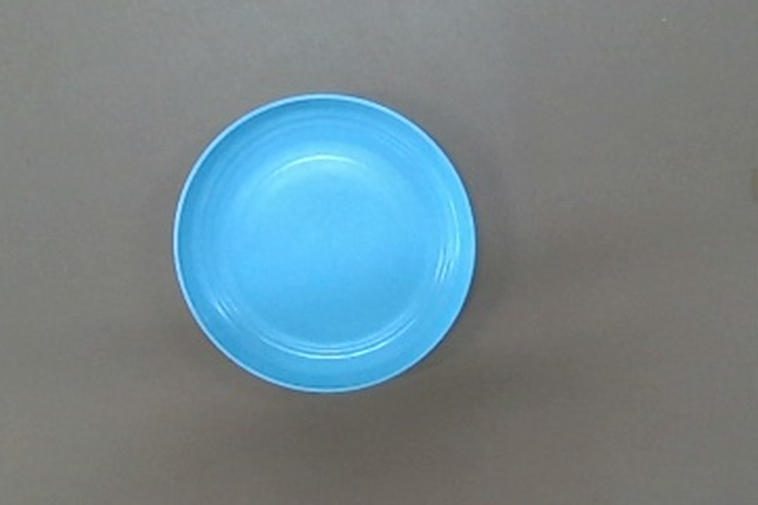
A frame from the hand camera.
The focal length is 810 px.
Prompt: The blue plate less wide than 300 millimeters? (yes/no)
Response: Yes.

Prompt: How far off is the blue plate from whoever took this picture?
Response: ~545 millimeters.

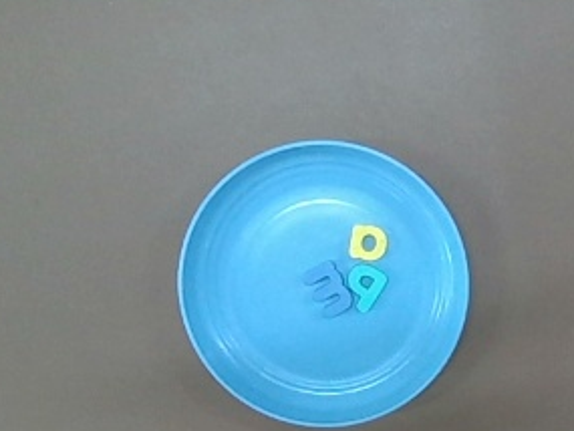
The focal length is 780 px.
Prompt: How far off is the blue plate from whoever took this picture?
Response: ~542 millimeters.

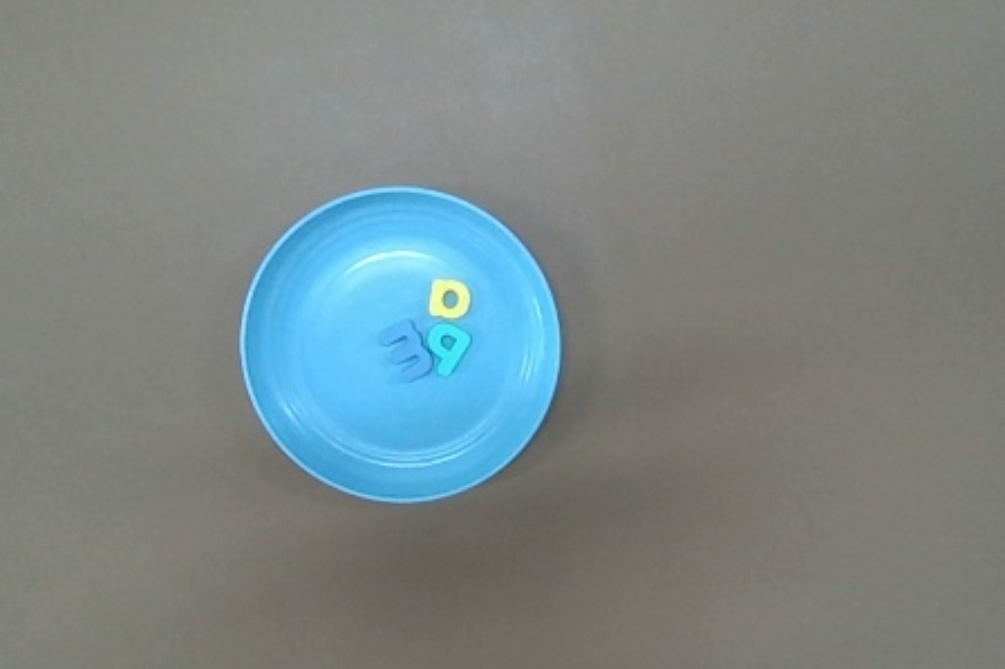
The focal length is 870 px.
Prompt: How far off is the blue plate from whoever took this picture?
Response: ~549 millimeters.

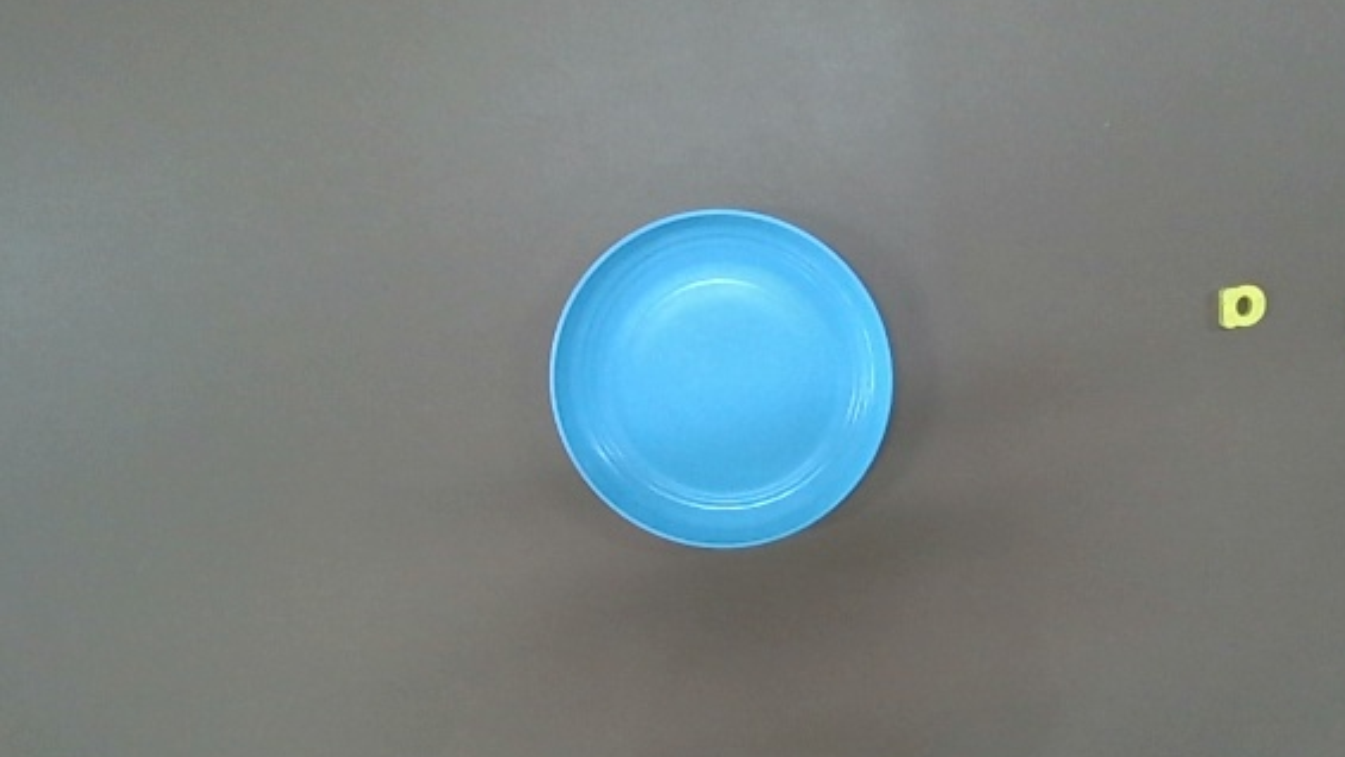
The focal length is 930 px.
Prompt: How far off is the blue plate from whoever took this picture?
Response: ~545 millimeters.

